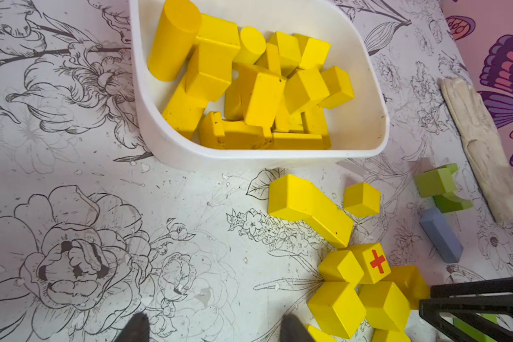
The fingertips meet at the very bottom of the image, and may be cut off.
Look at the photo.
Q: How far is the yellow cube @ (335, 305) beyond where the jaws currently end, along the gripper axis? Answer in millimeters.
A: 92 mm in the pointing direction.
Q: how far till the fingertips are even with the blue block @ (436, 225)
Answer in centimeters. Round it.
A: 21 cm ahead.
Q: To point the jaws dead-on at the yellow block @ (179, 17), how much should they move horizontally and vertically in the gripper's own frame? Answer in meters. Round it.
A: Move 0.03 m to the left and 0.09 m up.
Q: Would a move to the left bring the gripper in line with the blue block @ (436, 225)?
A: No
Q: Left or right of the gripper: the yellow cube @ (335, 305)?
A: The answer is right.
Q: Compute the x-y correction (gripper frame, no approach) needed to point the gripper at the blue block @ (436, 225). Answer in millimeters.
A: The in-plane displacement from the gripper axis to the blue block @ (436, 225) amounts to 272 mm to the right and 118 mm down.
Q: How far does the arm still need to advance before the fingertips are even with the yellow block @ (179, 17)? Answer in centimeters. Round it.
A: 16 cm.
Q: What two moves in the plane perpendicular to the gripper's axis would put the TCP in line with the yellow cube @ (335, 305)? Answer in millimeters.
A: To center the yellow cube @ (335, 305) on the tool axis, the gripper moves 96 mm to the right and 102 mm down.
